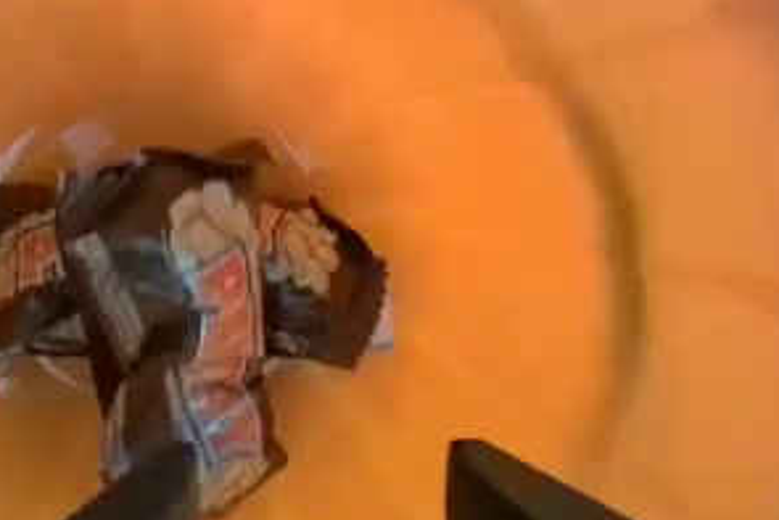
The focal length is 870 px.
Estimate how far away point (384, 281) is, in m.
0.190
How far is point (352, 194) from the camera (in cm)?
18.3
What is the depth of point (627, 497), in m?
0.123
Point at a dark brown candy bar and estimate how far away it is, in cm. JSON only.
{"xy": [323, 294], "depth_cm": 18.4}
